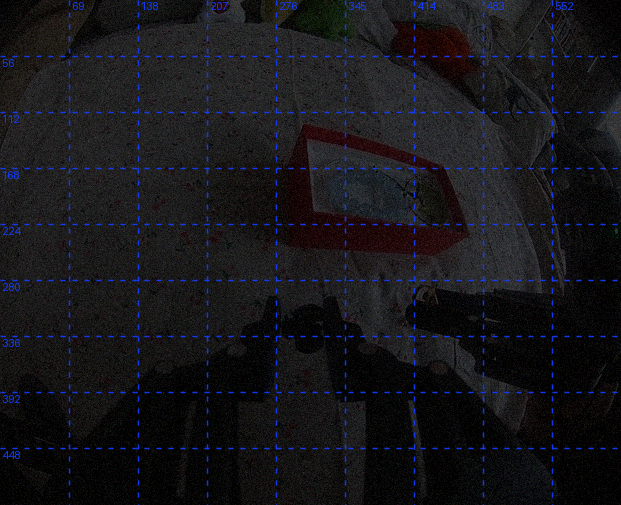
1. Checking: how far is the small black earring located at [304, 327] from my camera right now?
4.5 inches
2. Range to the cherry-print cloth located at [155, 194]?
7.1 inches
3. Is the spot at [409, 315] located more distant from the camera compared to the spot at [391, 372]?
yes
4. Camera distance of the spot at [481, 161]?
16.0 inches
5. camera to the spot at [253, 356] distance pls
3.0 inches
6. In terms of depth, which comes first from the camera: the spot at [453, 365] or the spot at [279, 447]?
the spot at [279, 447]
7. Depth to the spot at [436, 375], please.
2.4 inches
